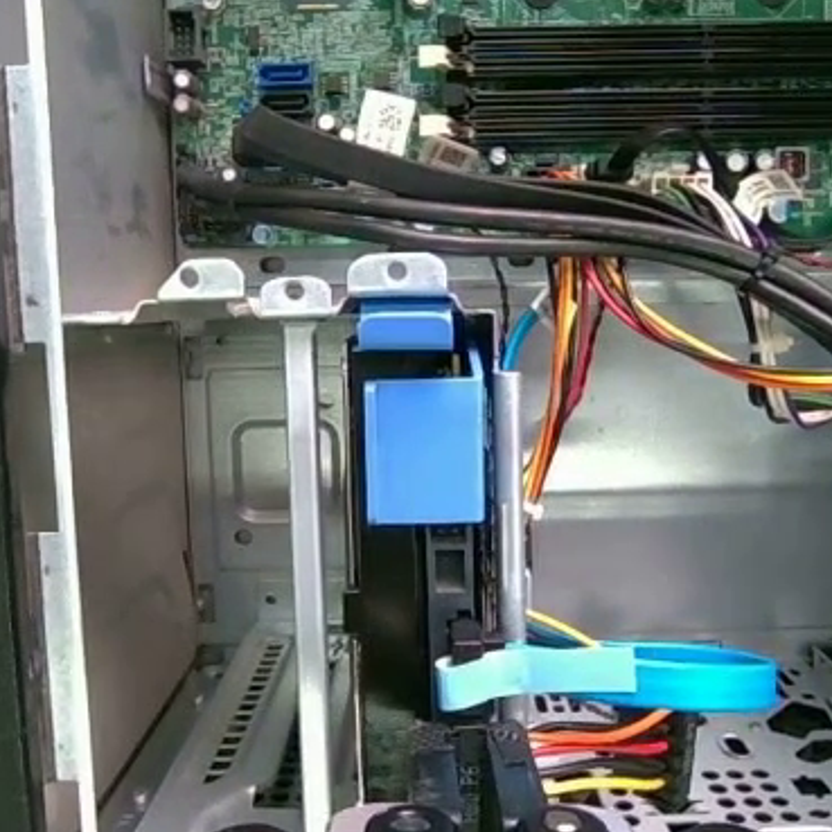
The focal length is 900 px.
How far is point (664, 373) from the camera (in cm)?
31.6
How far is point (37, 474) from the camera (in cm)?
14.9
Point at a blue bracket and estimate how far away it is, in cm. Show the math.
Position in the image: (700, 679)
Opposite edges: (438, 675), (774, 678)
Size in the image = √((774 − 438)² + (678 − 675)²) = 336 px
Actual size ≈ 6.3 cm
Distance = focal length × actual size ÷ size in the image = 900 × 6.3 ÷ 336 = 16.9 cm
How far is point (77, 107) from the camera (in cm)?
21.8
